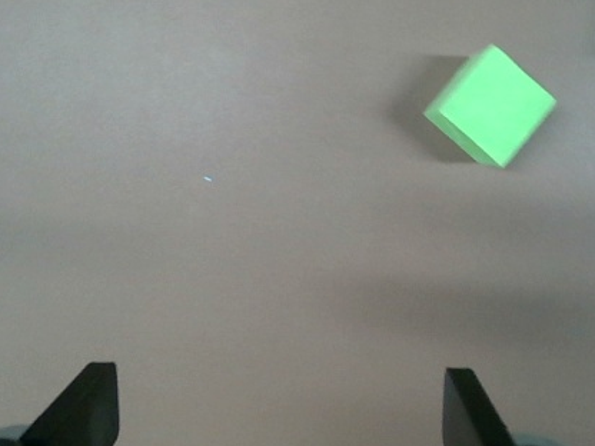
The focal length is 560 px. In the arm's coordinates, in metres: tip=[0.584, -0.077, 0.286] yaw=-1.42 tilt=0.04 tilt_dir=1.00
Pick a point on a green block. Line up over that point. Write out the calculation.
Green block: pixel (491, 107)
Going straight down, the gripper lands at: (316, 241)
Gap right in the picture ≈ 0.125 m
Gap up in the picture ≈ 0.101 m
Picture right, in the arm's axes = (cos(yaw), sin(yaw)) = (cos(-1.42), sin(-1.42)) = (0.150, -0.989)
Picture up, in the arm's axes = (-sin(yaw), cos(yaw)) = (0.989, 0.150)
Move = gap right · picture right + gap up · picture up = 0.125 · (0.150, -0.989) + 0.101 · (0.989, 0.150) = (0.119, -0.108) m
New position = tip + move = (0.584, -0.077) + (0.119, -0.108) = (0.703, -0.185) m
Length of the move = √(0.119² + (-0.108)²) = 0.161 m
Lined up before moving (within 0.02 m)? 0.161 ≥ 0.02, so no
